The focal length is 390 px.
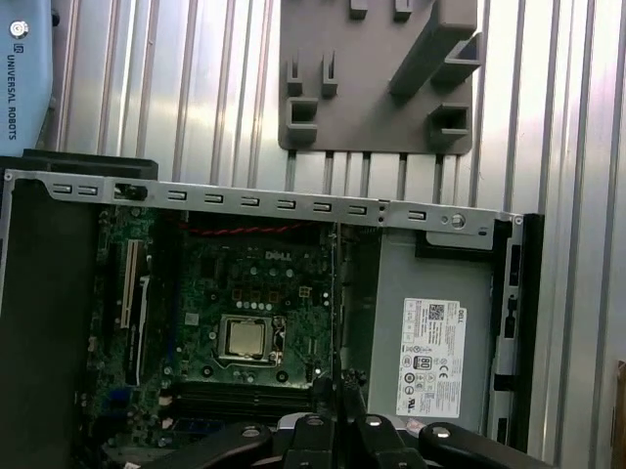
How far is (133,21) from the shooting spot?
0.402m

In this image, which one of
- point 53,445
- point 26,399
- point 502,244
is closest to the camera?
point 502,244

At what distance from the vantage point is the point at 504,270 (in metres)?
0.250

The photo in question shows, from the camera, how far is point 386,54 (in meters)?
0.409

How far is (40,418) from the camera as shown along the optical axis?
0.319 meters

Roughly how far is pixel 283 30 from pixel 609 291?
452 mm

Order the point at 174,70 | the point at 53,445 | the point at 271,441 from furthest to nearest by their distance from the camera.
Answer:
1. the point at 174,70
2. the point at 53,445
3. the point at 271,441

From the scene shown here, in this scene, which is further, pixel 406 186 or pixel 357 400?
pixel 406 186

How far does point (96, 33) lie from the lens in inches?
15.73

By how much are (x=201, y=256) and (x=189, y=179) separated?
0.270 ft

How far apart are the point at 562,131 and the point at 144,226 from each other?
457 mm

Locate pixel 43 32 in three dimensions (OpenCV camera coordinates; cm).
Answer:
(-25.1, -19.4, 35.9)

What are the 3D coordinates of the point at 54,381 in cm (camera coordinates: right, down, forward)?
(-22.5, 12.4, 33.4)

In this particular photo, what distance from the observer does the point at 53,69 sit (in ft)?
1.297

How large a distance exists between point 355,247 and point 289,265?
0.245 feet

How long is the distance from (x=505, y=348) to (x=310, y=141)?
10.32 inches

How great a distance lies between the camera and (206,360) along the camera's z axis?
1.271 ft

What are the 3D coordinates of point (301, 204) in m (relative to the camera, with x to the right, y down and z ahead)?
(-0.006, -0.021, 0.238)

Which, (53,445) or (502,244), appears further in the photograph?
(53,445)

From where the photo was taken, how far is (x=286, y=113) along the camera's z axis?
0.369 meters

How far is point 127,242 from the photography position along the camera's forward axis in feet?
1.258

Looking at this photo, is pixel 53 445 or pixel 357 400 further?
pixel 53 445

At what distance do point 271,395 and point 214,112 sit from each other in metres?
0.296
